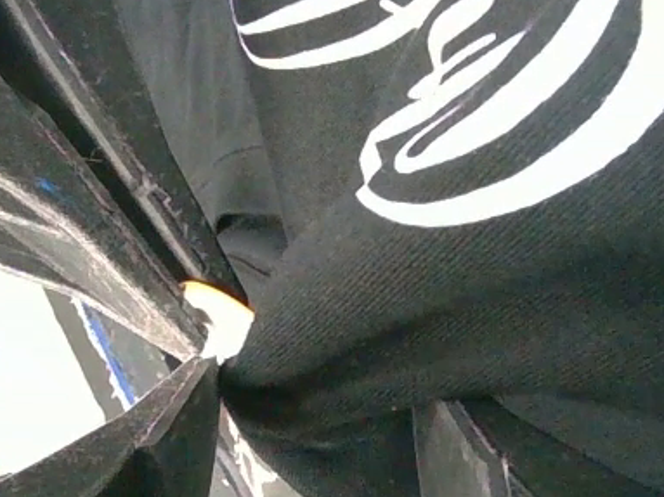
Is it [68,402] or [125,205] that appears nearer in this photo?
[125,205]

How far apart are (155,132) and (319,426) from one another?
61 millimetres

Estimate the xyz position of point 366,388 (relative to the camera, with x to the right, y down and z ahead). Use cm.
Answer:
(0.6, 2.4, 12.7)

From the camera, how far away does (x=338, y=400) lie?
5.15 inches

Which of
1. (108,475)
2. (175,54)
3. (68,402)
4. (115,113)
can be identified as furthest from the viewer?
(68,402)

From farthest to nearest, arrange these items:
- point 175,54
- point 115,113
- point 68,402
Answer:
point 68,402, point 175,54, point 115,113

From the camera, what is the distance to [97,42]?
0.408 ft

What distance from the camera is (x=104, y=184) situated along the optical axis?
131 mm

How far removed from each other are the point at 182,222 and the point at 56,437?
536 millimetres

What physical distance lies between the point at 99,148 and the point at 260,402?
0.176 ft

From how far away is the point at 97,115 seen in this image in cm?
12.7

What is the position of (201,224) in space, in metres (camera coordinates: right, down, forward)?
(-0.025, -0.005, 0.144)

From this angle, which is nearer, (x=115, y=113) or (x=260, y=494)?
(x=115, y=113)

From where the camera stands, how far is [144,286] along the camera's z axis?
140 millimetres

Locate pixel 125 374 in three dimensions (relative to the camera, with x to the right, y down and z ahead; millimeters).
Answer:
(-124, 76, 448)

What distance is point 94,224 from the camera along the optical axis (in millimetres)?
130

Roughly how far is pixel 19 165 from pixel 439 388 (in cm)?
7.6

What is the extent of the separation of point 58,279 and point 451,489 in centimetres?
9.3

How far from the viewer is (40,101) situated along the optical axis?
0.12m

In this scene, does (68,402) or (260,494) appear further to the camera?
(68,402)

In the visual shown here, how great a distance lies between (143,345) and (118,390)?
0.178 feet

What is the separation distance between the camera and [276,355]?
12.7 centimetres

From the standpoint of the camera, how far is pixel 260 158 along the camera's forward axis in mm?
257
